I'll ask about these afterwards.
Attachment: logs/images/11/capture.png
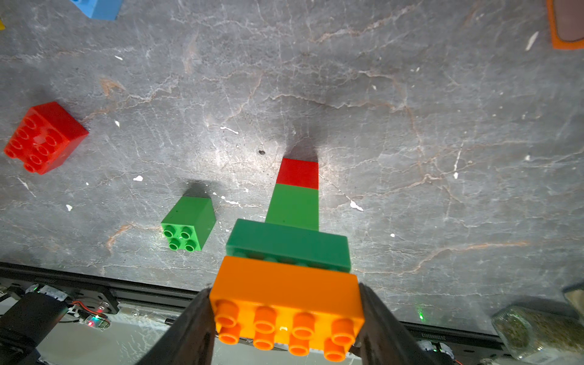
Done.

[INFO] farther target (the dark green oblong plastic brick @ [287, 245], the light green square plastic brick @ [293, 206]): The light green square plastic brick
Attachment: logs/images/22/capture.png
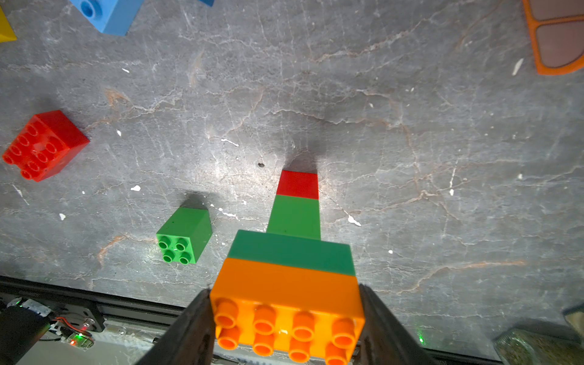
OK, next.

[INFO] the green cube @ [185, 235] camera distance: 18.1 cm
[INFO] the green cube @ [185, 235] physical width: 4.9 cm
